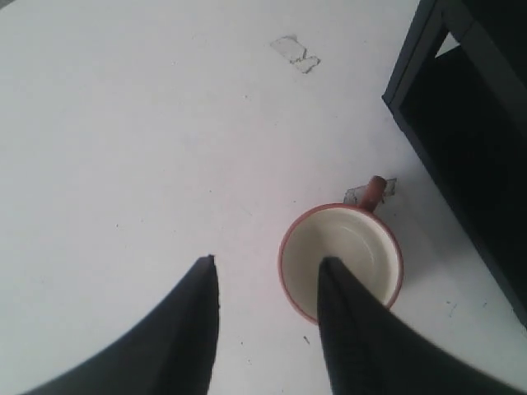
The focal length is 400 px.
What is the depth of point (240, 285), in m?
0.361
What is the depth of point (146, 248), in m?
0.382
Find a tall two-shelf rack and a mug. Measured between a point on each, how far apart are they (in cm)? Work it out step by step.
Tall two-shelf rack: at (470, 123), depth ≈ 35.2 cm
Mug: at (353, 239), depth ≈ 35.4 cm
Difference across the image ≈ 14.1 cm
Depth difference = 35.4 - 35.2 = 0.2 cm
Total distance = √(difference across the image² + depth difference²) = √(14.1² + 0.2²) = 14.1 cm
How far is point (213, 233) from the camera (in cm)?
37.6
